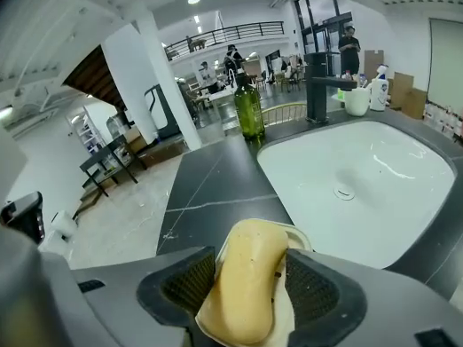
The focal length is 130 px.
Prompt: distance the green bottle at 248,108 and the white jug at 357,101
Response: 33.1 centimetres

Prompt: The pale soap dish at 294,238 or the white jug at 357,101: which one is farther away from the camera?
Response: the white jug

Prompt: Can you estimate how wide the green bottle at 248,108 actually is?
Response: 5.7 centimetres

Prompt: How long would a straight line from the sink at 361,175 to the pale soap dish at 294,238 be?
Response: 15.9 centimetres

Prompt: What's the camera's distance to the green bottle at 248,108?
Response: 28.0 centimetres

